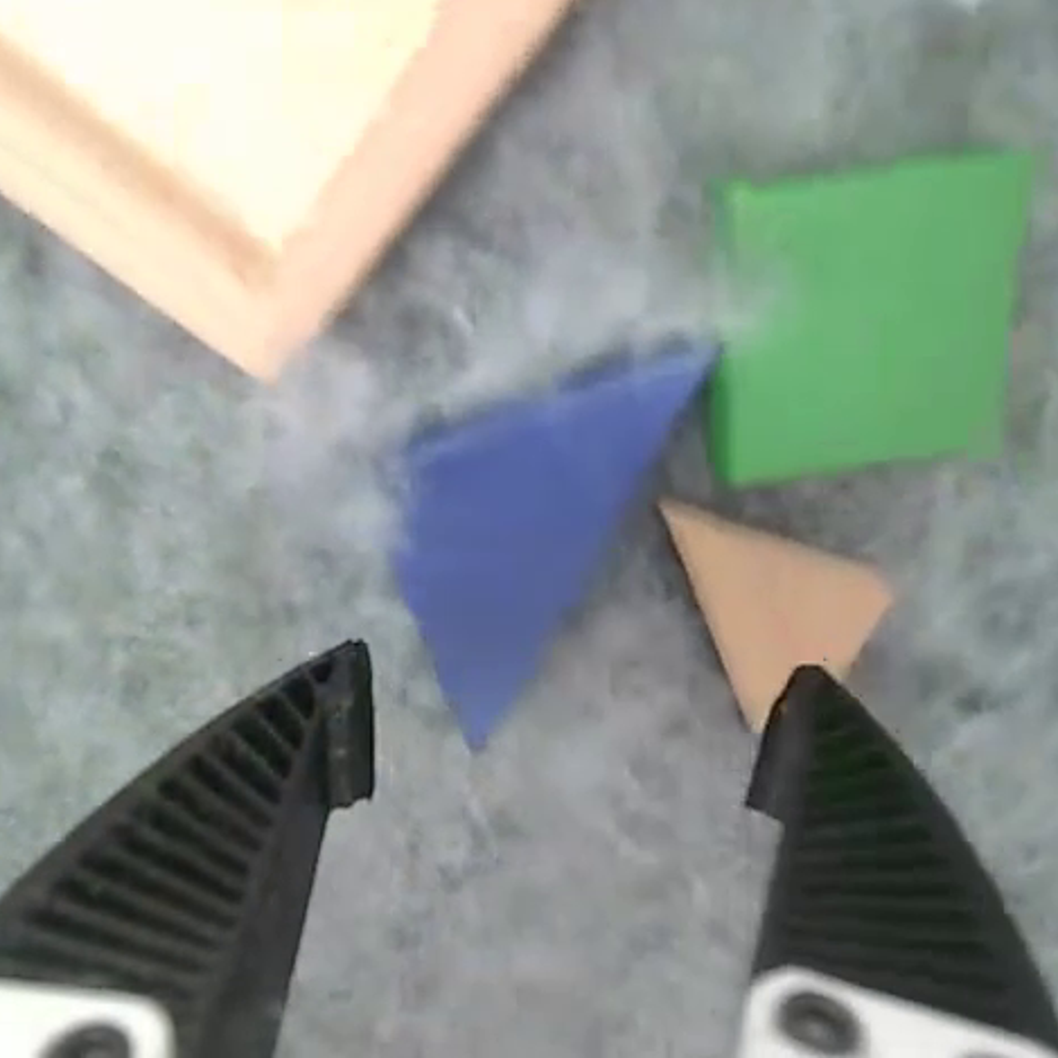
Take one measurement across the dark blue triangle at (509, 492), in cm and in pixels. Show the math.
True span ≈ 2.9 cm
Edges: (418, 433), (604, 554)
Span in the image = √((604 − 418)² + (554 − 433)²) = 222 px
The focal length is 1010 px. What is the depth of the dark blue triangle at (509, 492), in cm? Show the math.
Distance from the camera = focal length × true span / span in the image = 1010 × 2.9 / 222 = 13.2 cm
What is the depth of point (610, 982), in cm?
17.6
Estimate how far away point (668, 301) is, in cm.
12.9
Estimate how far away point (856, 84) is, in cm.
11.8
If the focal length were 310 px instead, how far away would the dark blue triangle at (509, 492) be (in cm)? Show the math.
Distance from the camera = focal length × true span / span in the image = 310 × 2.9 / 222 = 4.0 cm
